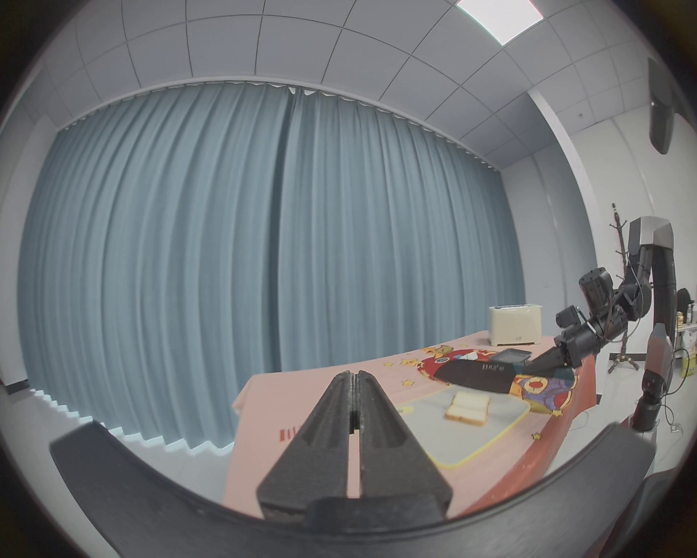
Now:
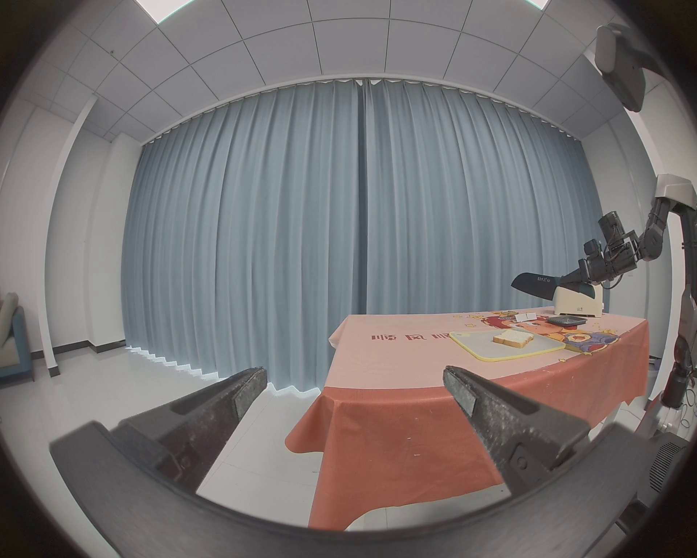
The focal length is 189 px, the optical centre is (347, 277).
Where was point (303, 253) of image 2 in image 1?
[201, 283]
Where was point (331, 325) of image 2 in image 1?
[240, 370]
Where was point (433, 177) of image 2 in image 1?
[356, 198]
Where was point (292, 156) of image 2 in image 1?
[199, 161]
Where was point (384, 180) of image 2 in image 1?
[302, 198]
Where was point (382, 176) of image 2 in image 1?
[300, 194]
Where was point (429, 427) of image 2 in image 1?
out of view
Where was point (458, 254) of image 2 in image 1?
[380, 281]
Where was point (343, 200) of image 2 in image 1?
[252, 219]
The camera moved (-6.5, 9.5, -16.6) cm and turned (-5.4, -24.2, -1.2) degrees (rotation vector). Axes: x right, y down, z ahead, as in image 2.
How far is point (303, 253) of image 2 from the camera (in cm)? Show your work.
Same point in image 1: (201, 283)
Lens distortion: too large to triangulate
Depth: about 133.7 cm
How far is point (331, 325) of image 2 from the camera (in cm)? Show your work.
Same point in image 1: (240, 370)
Lens distortion: too large to triangulate
Depth: about 130.0 cm
